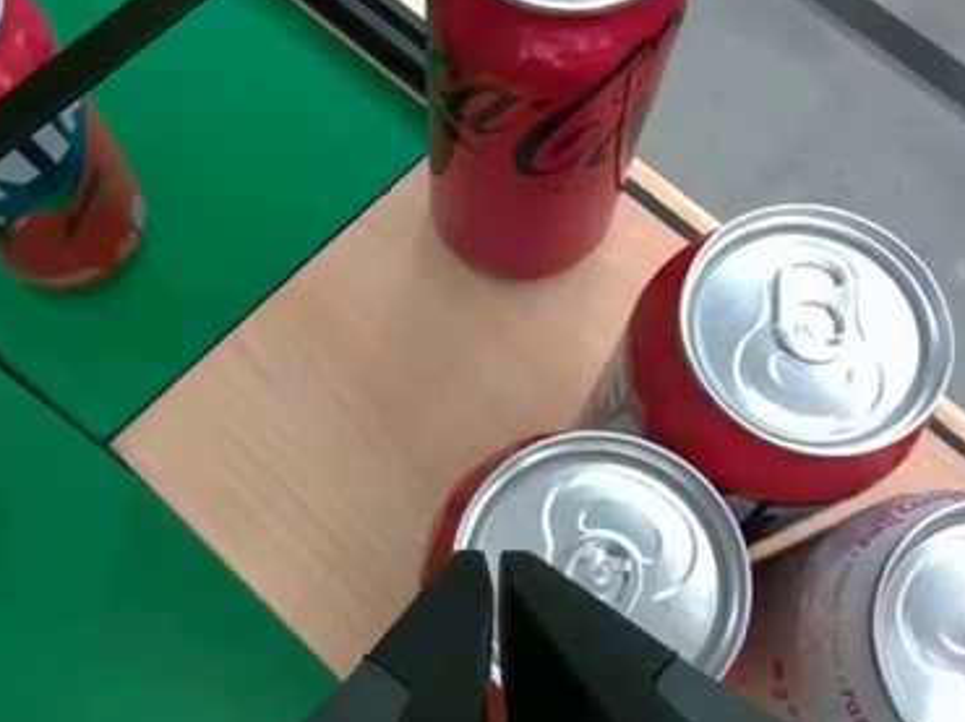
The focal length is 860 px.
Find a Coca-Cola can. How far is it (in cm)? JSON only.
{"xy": [551, 105], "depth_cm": 20.8}
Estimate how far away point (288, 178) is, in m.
0.364
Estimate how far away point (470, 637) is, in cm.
7.9
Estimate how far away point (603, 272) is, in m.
0.302
